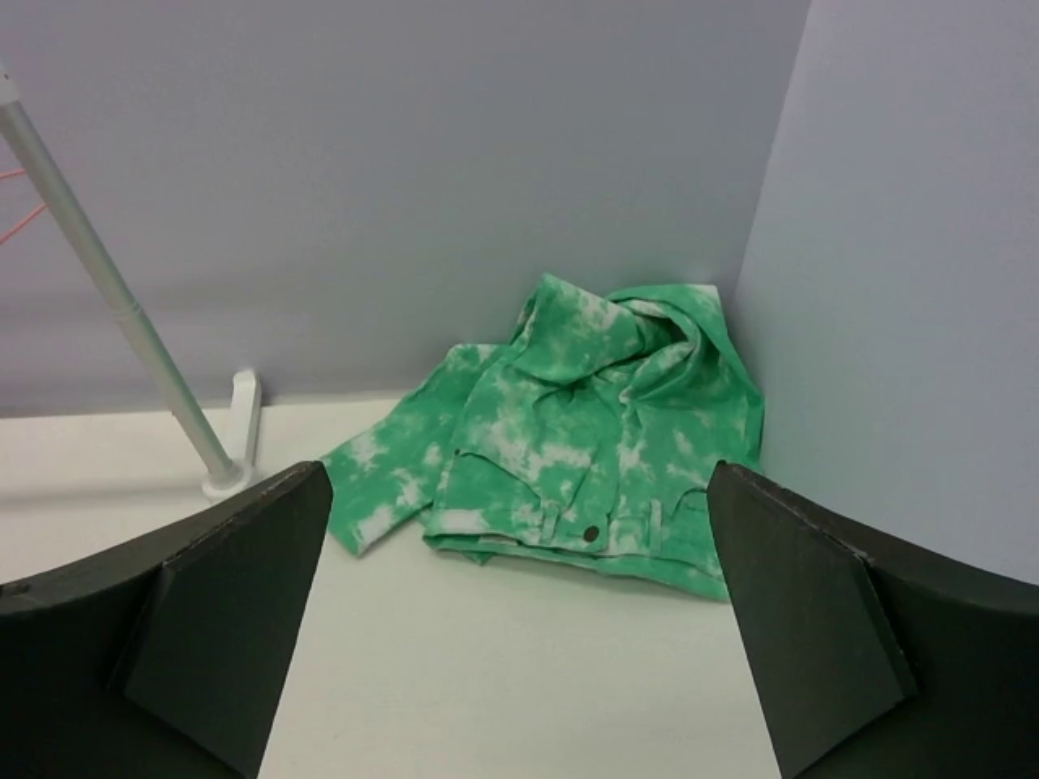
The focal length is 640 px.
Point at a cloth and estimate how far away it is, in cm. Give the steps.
Pixel: (564, 445)
Endpoints: (400, 404), (758, 447)
Size in pixels = sqrt((758 - 400)**2 + (447 - 404)**2) = 361 px
Real size ~ 42.9 cm
Distance from the camera = focal length * real size / size in pixels = 640 * 42.9 / 361 = 76.1 cm
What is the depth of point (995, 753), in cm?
6.2
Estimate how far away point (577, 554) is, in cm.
64.2
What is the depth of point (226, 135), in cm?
61.8
